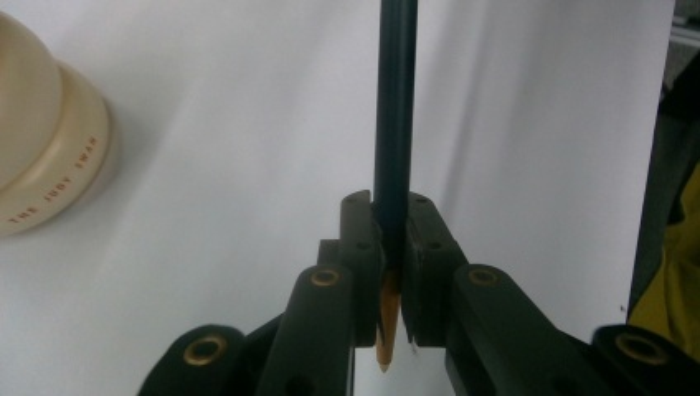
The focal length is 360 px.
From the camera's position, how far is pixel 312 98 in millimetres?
208

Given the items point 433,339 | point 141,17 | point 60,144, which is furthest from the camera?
point 141,17

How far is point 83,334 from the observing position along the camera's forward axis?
0.168 m

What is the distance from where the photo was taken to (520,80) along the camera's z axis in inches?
8.27

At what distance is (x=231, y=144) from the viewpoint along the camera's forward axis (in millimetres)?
200

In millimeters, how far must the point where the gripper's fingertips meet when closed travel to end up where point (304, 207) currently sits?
81

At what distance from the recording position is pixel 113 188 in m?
0.192

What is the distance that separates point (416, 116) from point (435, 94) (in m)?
0.018

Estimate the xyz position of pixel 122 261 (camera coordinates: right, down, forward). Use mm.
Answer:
(-115, 32, 179)

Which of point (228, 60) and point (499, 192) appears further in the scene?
point (228, 60)

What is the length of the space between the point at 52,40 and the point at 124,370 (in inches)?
8.22

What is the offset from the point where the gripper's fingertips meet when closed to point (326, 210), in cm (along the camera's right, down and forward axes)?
(-2.2, -0.1, 7.3)

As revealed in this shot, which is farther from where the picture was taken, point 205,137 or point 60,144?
point 205,137

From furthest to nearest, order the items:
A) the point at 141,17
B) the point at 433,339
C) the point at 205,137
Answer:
the point at 141,17, the point at 205,137, the point at 433,339

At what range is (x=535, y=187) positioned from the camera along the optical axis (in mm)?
188

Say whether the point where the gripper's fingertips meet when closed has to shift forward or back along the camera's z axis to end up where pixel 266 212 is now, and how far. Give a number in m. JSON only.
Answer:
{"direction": "forward", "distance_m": 0.073}

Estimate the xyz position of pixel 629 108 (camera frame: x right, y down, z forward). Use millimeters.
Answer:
(160, -51, 203)

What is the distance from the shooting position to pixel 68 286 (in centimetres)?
17.6

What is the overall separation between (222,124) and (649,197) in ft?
0.895

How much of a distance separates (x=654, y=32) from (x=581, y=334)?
192mm

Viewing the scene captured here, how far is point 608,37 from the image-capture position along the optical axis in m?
0.219

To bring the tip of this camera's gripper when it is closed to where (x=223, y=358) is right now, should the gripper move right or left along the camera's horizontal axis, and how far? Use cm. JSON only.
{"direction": "left", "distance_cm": 2.9}

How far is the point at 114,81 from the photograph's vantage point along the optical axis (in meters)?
0.215

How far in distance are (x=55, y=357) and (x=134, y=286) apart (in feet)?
0.146

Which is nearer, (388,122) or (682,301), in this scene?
(388,122)

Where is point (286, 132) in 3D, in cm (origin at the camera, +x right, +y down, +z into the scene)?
(-3.6, -3.7, 20.1)

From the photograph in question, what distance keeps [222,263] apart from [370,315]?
12.3 centimetres
